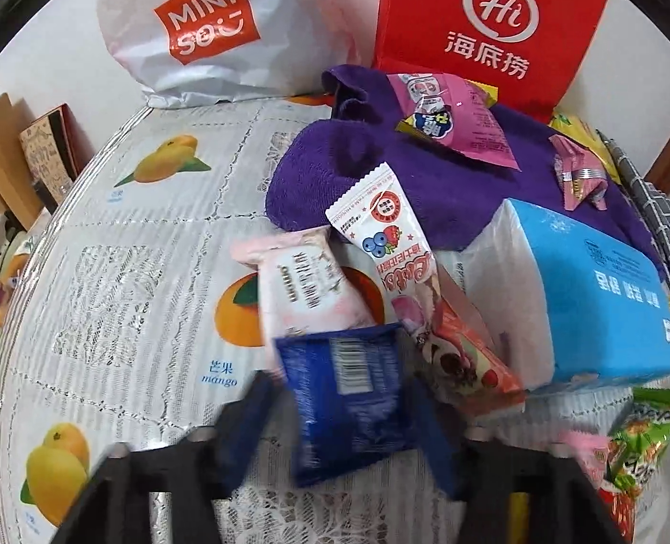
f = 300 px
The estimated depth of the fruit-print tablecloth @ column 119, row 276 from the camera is 0.141m.
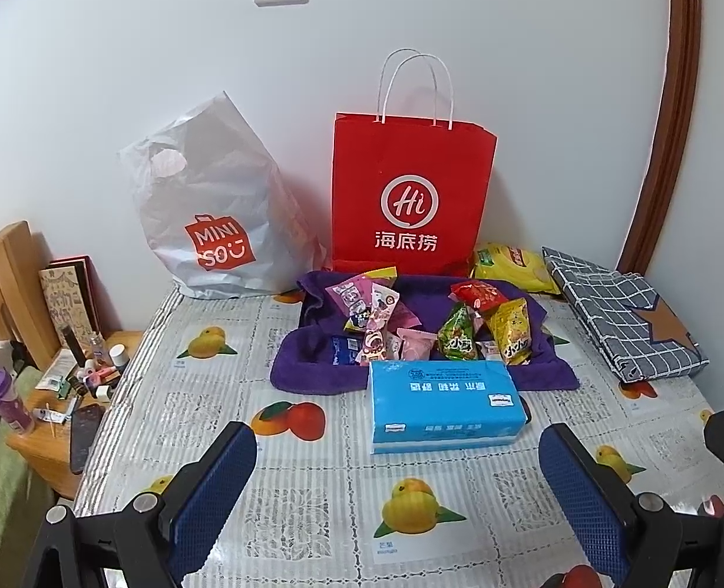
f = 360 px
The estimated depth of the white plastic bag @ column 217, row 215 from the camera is 0.461m.
